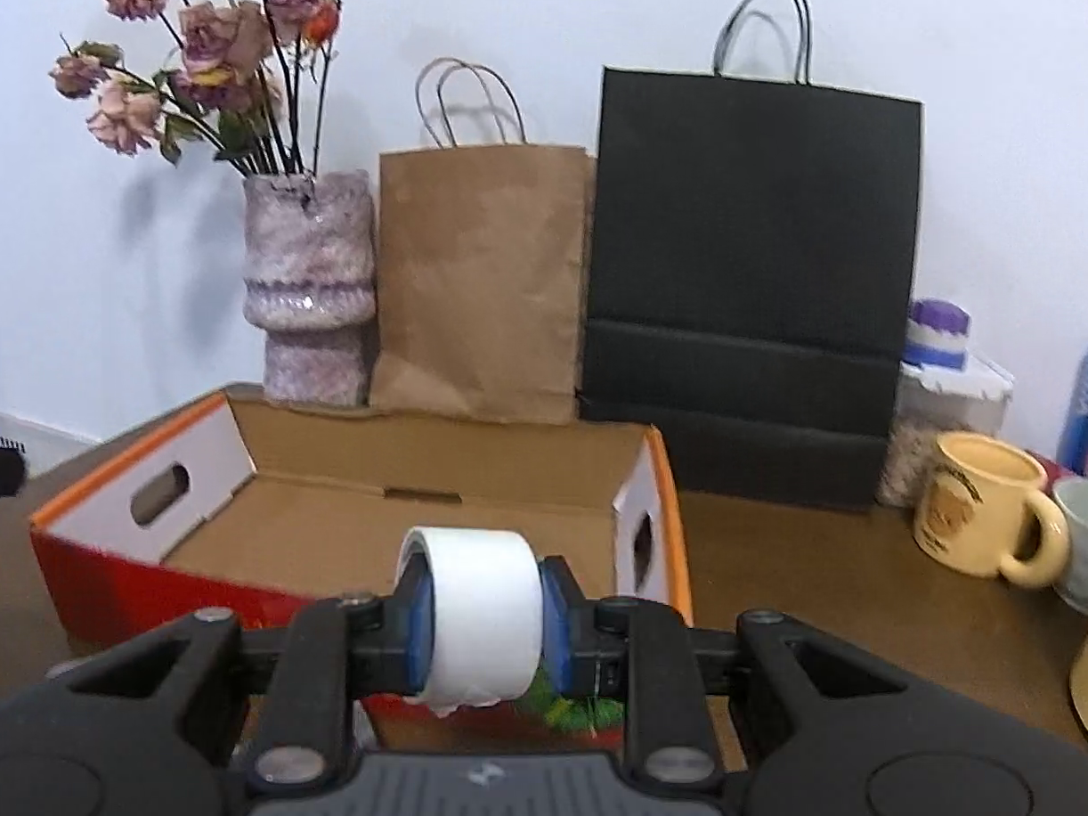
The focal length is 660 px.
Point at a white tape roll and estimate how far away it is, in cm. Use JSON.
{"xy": [483, 573], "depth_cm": 12.0}
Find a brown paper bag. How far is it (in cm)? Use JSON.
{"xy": [483, 227], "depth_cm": 58.2}
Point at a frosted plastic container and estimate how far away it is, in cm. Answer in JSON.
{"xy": [938, 400], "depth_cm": 44.5}
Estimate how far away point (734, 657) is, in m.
0.087
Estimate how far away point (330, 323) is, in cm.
61.2
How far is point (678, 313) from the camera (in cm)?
49.7
